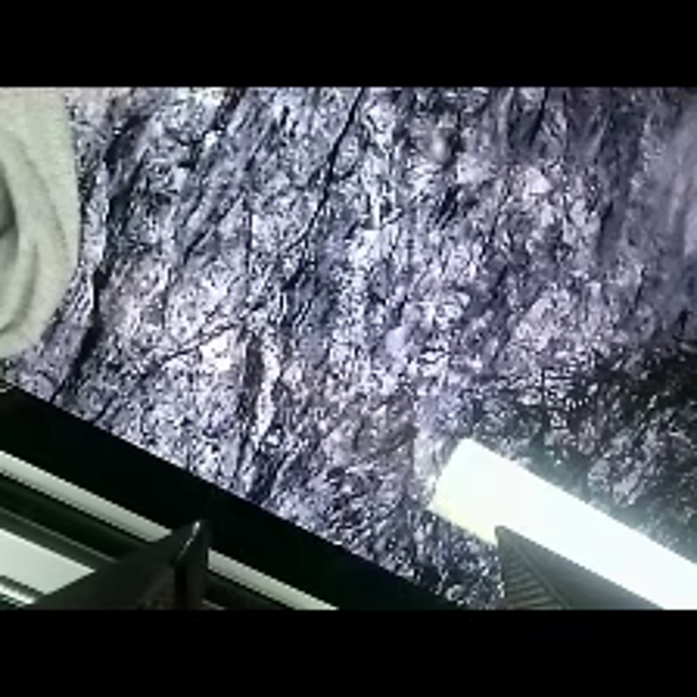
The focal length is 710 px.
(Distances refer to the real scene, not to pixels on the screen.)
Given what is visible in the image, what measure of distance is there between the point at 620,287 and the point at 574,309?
34 millimetres

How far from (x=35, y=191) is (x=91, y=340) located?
0.090 metres

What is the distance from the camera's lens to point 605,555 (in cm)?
50.7

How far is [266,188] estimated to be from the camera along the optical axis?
1.395 feet

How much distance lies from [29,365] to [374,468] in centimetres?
22.4

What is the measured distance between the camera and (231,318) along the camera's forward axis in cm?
43.4

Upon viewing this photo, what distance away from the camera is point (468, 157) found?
0.441 meters

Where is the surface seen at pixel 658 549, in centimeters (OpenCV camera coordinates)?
(25.3, 11.5, 51.0)

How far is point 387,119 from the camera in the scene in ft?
1.415

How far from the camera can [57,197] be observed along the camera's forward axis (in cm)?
40.8

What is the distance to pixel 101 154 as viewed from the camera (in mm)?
409

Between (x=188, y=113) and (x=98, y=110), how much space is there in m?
0.050

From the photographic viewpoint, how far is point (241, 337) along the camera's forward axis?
43.7 centimetres

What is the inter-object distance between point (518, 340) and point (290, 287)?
153mm

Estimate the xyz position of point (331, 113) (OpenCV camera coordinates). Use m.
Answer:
(0.017, -0.163, 0.426)

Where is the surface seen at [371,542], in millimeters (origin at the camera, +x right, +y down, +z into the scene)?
(47, 105, 481)

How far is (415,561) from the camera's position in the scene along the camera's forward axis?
489 millimetres

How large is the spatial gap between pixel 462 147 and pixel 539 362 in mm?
146
